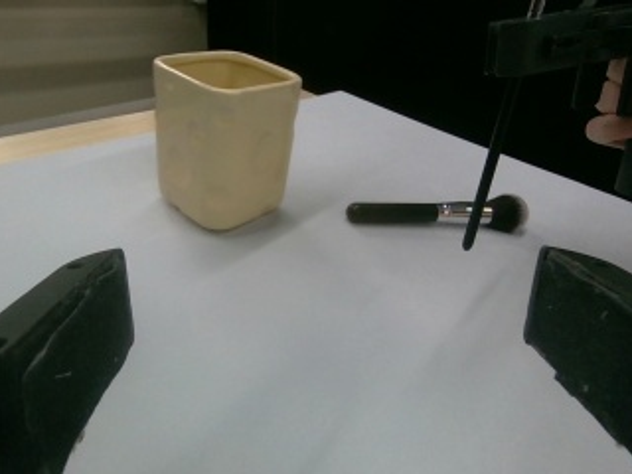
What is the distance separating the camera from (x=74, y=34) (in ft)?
4.299

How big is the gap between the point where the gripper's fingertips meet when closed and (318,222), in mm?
241

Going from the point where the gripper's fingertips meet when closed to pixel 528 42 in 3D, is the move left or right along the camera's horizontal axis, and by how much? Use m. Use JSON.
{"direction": "right", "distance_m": 0.093}

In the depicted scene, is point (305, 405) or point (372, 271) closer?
point (305, 405)

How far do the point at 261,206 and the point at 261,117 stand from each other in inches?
2.94

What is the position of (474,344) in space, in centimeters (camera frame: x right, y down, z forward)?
(9.8, 6.7, 27.2)

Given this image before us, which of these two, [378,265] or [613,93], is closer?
[613,93]

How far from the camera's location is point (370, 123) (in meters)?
0.567

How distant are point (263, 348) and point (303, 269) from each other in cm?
7.6

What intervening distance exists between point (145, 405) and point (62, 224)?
16.3 cm

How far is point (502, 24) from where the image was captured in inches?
7.63

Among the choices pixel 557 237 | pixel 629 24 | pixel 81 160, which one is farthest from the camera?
pixel 557 237

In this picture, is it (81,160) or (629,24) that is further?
(81,160)

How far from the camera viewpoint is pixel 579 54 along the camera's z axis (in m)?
0.204

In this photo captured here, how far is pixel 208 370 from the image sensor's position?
8.66 inches

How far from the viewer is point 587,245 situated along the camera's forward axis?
1.304ft

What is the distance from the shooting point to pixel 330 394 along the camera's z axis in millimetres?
223

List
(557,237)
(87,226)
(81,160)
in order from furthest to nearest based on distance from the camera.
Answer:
(557,237)
(81,160)
(87,226)

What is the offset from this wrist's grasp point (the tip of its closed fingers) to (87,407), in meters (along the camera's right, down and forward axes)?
(-0.041, 0.022, -0.042)

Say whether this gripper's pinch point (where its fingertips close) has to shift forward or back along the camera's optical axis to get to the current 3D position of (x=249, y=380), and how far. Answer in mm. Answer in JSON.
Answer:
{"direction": "forward", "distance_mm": 106}

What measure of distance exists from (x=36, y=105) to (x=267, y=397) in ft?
4.948

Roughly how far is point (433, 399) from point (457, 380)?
0.023m

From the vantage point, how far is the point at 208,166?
0.278m

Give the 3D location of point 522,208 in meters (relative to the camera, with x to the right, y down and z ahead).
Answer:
(0.177, -0.025, 0.383)

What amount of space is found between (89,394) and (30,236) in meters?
0.257

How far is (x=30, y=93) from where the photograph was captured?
4.249 ft

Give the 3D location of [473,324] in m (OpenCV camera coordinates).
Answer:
(0.102, 0.057, 0.287)
